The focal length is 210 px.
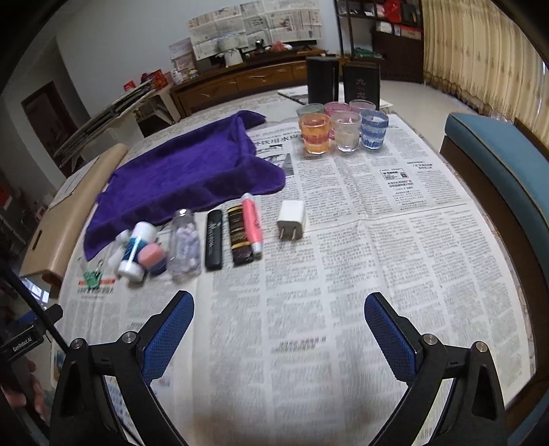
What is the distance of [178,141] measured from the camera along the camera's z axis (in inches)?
15.30

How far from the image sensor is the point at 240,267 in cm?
21.9

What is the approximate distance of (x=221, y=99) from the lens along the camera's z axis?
1.768 meters

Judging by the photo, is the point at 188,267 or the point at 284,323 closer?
the point at 284,323

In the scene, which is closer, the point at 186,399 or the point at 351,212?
the point at 186,399

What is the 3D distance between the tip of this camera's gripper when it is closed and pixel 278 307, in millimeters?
65

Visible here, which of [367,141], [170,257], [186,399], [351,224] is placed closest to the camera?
[186,399]

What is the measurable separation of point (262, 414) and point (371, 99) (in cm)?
53.0

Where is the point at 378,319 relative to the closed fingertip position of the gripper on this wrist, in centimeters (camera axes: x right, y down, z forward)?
(4.9, 0.6, -3.8)

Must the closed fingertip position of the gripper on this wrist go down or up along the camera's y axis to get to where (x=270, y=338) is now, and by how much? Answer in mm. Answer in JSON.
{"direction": "down", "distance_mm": 55}

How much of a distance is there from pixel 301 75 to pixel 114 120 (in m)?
1.699

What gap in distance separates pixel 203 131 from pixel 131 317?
14.52 inches

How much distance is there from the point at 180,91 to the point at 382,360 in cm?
240.9

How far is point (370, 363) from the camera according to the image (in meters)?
0.140

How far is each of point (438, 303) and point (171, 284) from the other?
287 millimetres

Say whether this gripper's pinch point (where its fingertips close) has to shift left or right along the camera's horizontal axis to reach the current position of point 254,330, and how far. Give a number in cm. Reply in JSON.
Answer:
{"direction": "left", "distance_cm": 2.3}

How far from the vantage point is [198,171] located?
336mm

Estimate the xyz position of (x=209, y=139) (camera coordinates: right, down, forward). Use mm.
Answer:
(-144, -199, 394)

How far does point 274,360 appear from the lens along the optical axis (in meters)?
0.159

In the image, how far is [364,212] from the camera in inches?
8.95

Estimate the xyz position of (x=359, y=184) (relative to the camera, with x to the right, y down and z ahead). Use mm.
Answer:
(106, -66, 257)

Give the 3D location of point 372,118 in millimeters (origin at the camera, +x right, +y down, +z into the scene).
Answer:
(144, -179, 267)

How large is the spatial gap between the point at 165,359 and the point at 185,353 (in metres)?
0.125

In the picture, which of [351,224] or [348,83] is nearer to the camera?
[351,224]

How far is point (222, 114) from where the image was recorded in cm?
50.6

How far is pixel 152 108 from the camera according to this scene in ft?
5.254

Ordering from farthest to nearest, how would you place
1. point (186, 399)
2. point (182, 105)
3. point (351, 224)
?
1. point (182, 105)
2. point (351, 224)
3. point (186, 399)
